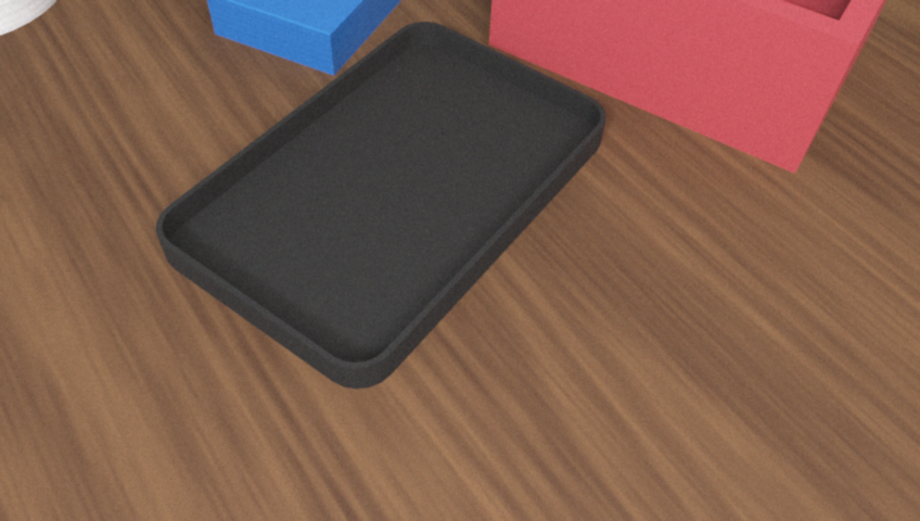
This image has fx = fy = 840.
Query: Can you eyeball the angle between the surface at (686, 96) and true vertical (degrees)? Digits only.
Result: 0
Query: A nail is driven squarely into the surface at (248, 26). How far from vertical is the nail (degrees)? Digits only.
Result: 90
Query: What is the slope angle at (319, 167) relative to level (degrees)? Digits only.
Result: 0
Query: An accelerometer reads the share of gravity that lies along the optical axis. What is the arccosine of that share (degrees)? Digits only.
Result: 38
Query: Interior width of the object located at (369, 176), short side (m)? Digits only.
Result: 0.085
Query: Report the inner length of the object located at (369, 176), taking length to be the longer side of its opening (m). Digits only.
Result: 0.135
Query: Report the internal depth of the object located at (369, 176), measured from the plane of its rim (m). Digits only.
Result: 0.009
